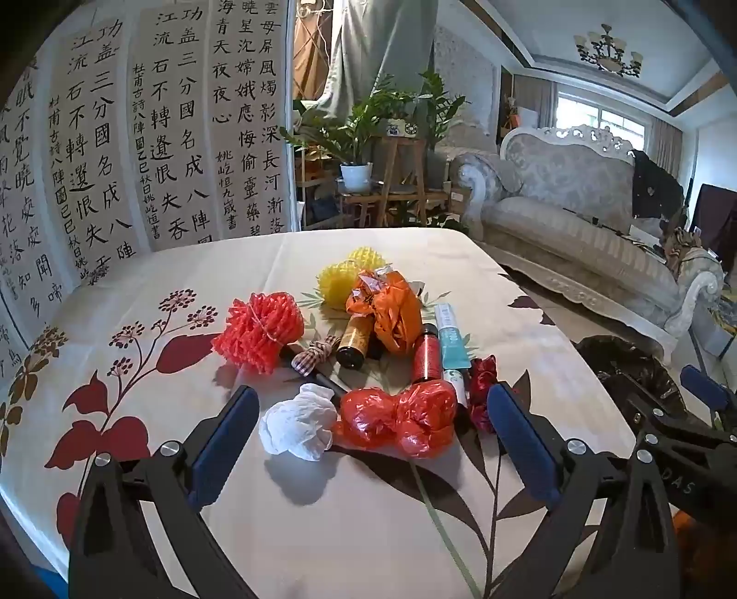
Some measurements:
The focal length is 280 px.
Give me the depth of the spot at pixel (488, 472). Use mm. Approx. 156 mm.
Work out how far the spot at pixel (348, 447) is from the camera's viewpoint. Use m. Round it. Approx. 0.17 m.
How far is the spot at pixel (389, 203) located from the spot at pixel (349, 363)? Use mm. Approx. 1260 mm.
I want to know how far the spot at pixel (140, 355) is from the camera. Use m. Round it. Approx. 0.22 m.
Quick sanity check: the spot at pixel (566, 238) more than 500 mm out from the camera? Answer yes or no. Yes.
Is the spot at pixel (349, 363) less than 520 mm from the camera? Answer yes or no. Yes.
